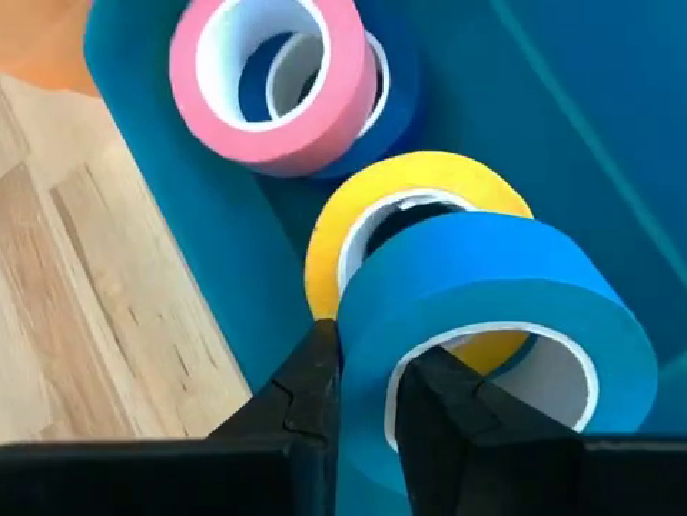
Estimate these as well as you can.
Need depth of the spot at (339, 360) from the camera.
A: 16 millimetres
B: 50 millimetres
C: 88 millimetres
D: 28 millimetres
-> C
How far does the light blue tape at (503, 323) lie from the point of view of this shot?
A: 45 millimetres
B: 79 millimetres
-> B
What's the distance to the spot at (156, 377) from the camera position?
A: 409 millimetres
B: 197 millimetres
-> B
Estimate, in the real 3D scene, the distance from the light blue tape at (503, 323) to the blue bin at (544, 129).
A: 212 millimetres
B: 107 millimetres
C: 54 millimetres
-> B
